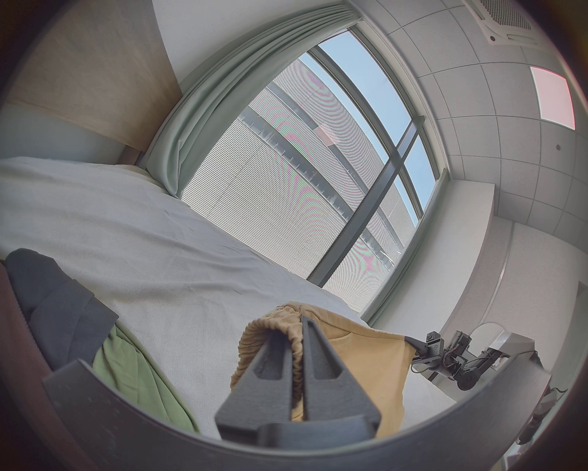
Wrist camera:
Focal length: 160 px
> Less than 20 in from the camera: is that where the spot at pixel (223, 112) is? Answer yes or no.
no
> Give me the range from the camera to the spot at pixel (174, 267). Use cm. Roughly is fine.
29 cm
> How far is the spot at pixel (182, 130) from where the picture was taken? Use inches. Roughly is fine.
24 in
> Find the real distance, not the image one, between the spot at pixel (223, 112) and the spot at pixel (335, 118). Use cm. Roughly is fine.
95 cm
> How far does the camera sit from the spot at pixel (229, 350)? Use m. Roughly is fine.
0.22 m
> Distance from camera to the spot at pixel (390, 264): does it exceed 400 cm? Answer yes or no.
no
